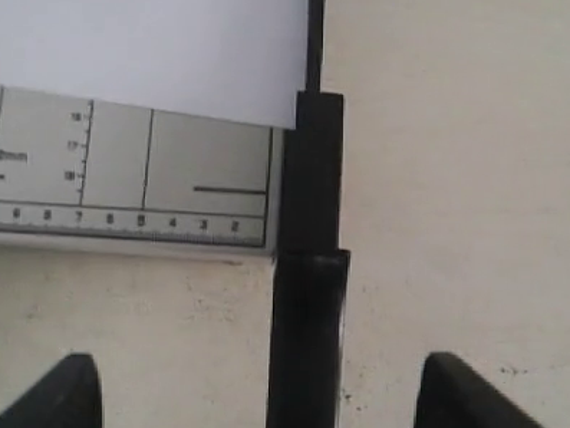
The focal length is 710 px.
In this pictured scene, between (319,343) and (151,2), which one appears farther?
(151,2)

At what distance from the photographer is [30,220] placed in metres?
0.227

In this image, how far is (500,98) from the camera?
270 millimetres

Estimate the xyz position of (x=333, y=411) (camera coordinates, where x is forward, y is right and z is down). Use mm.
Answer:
(126, 9, 35)

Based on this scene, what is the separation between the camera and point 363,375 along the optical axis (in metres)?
0.255

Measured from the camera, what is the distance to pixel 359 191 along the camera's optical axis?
0.870 ft

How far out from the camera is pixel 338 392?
0.418ft

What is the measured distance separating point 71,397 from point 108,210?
0.442 ft

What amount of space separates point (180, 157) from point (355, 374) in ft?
0.326

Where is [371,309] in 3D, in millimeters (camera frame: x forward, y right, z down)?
(258, 31, 35)

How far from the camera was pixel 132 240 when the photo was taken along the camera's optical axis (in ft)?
0.742

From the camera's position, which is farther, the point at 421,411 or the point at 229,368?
the point at 229,368

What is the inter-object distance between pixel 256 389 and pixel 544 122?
14.5 cm

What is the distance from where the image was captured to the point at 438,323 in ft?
0.843

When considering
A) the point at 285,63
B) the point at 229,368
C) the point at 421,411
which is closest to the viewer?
the point at 421,411

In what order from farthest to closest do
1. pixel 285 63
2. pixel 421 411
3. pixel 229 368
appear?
pixel 229 368
pixel 285 63
pixel 421 411

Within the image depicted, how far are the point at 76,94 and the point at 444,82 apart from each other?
5.32 inches

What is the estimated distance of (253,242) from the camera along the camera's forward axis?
226 mm

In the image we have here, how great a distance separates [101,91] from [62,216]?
0.044 m

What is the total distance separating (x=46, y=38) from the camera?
23.8 centimetres

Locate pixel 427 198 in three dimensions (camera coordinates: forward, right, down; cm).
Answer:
(26.4, 5.3, -0.6)

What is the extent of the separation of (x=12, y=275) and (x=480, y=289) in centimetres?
17.3
